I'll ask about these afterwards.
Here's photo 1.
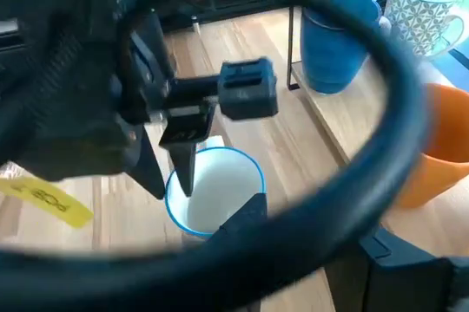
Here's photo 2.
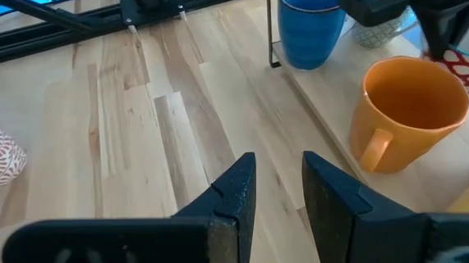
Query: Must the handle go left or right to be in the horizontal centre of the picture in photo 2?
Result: left
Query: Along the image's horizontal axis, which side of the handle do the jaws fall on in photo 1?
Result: left
